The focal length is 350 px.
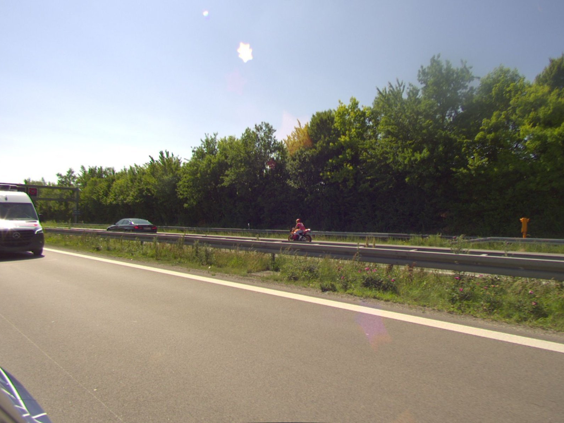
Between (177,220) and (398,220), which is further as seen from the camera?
(177,220)

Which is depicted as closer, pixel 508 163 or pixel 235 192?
pixel 508 163

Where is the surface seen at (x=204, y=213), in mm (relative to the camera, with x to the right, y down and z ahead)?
(-10576, 188, 48343)

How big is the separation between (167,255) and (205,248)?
8.45 ft

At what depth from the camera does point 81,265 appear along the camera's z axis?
36.1 ft

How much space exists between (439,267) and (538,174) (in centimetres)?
2181

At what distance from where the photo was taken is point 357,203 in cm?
3337

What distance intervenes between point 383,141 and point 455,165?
606 centimetres

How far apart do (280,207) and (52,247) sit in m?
24.2

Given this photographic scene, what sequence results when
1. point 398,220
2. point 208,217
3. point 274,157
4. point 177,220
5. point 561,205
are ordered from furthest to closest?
1. point 177,220
2. point 208,217
3. point 274,157
4. point 398,220
5. point 561,205

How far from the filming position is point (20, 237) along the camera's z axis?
1542 cm

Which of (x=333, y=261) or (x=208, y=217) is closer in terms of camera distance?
(x=333, y=261)

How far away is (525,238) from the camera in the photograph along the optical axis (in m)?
21.5

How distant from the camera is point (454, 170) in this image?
26886 millimetres

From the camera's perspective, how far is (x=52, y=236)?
2279cm

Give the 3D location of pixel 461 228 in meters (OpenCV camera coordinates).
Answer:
(14.06, 1.26, 27.22)

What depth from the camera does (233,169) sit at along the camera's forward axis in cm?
4116

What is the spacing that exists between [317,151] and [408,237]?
41.5ft

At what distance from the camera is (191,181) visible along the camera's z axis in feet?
159

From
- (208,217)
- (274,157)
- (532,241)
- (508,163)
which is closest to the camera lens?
(532,241)

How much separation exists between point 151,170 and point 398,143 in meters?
40.3

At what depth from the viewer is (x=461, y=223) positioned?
89.5 ft

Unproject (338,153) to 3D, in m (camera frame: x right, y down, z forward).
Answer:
(5.72, -5.68, 35.05)
